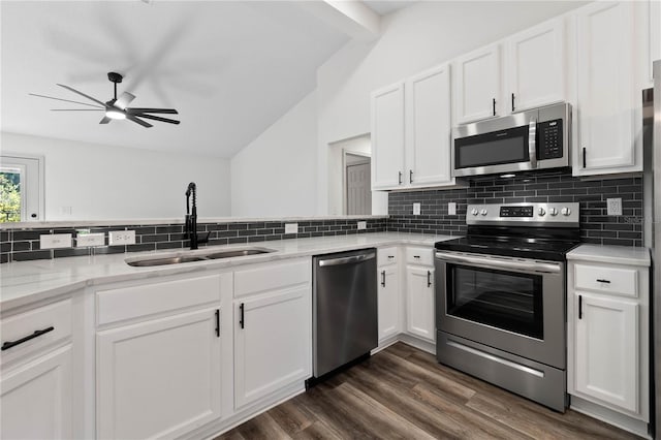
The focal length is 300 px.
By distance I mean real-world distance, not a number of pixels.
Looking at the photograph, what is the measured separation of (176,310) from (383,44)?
11.7 ft

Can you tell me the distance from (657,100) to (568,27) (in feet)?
2.92

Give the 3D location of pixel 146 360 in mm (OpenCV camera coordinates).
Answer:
(-780, 596, 1261)

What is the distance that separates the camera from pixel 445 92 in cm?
247

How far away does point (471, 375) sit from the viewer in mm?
2033

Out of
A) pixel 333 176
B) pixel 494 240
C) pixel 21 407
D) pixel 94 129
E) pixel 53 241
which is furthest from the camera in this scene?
pixel 94 129

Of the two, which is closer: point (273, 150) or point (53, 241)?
point (53, 241)

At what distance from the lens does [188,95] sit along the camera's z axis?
4.74 m

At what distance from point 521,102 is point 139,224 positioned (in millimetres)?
2615

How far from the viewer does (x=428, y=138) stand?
2602 millimetres

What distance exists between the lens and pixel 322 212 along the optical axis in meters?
4.44

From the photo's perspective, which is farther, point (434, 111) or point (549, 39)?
point (434, 111)

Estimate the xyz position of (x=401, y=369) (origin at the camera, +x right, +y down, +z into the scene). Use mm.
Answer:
(511, 1078, 2152)

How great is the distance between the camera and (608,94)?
173 cm

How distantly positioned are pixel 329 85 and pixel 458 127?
250cm

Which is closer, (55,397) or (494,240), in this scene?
(55,397)

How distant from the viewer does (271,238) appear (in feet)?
7.84

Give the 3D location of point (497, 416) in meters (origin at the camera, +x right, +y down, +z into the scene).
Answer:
(0.92, 1.08, 1.64)

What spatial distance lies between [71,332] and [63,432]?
1.11ft

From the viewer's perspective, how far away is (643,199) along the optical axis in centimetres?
185

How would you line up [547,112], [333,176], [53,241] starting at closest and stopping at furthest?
[53,241], [547,112], [333,176]

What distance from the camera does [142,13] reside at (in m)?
3.17

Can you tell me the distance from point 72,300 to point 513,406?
7.35ft
